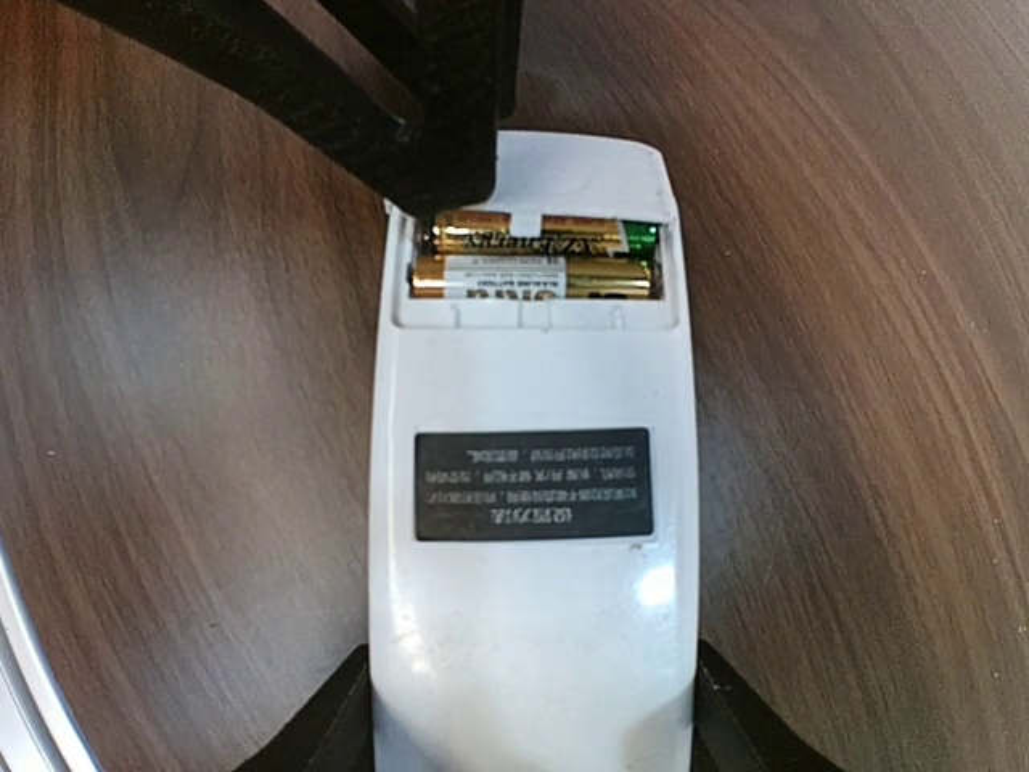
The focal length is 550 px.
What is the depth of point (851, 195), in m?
0.120
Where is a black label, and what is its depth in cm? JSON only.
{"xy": [520, 483], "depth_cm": 8.2}
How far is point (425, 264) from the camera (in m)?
0.092
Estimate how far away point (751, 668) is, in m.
0.099
